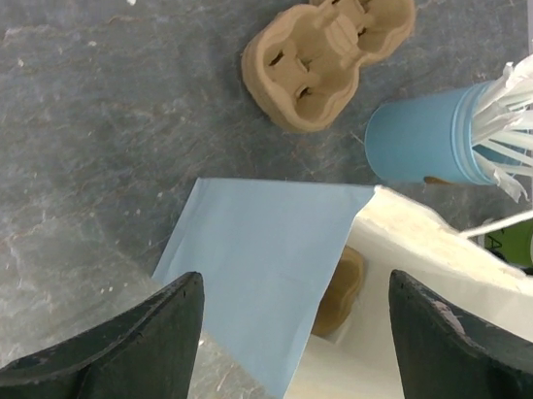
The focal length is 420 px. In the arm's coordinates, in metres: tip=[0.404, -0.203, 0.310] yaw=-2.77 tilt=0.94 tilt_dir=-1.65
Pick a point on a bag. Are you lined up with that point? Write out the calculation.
Bag: at (263, 233)
Going straight down, the gripper lands at: (138, 226)
Error right in the picture ≈ 0.047 m
Error up in the picture ≈ 0.005 m
Picture right, in the arm's axes = (cos(yaw), sin(yaw)) = (cos(-2.77), sin(-2.77)) = (-0.932, -0.363)
Picture up, in the arm's axes = (-sin(yaw), cos(yaw)) = (0.363, -0.932)
Move = error right * picture right + error up * picture up = 0.047 * (-0.932, -0.363) + 0.005 * (0.363, -0.932) = (-0.042, -0.022) m
Goal = tip + move = (0.404, -0.203) + (-0.042, -0.022) = (0.362, -0.225) m
Distance to move = sqrt((-0.042)^2 + (-0.022)^2) = 0.047 m
Lined up (within 0.02 m)? 0.047 >= 0.02, so no
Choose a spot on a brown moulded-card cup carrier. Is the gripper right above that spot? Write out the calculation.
Brown moulded-card cup carrier: at (337, 34)
Going straight down, the gripper lands at: (138, 226)
Error right in the picture ≈ 0.180 m
Error up in the picture ≈ 0.189 m
Picture right, in the arm's axes = (cos(yaw), sin(yaw)) = (cos(-2.77), sin(-2.77)) = (-0.932, -0.363)
Picture up, in the arm's axes = (-sin(yaw), cos(yaw)) = (0.363, -0.932)
Move = error right * picture right + error up * picture up = 0.180 * (-0.932, -0.363) + 0.189 * (0.363, -0.932) = (-0.099, -0.241) m
Goal = tip + move = (0.404, -0.203) + (-0.099, -0.241) = (0.305, -0.444) m
Distance to move = sqrt((-0.099)^2 + (-0.241)^2) = 0.261 m
Lined up (within 0.02 m)? 0.261 >= 0.02, so no
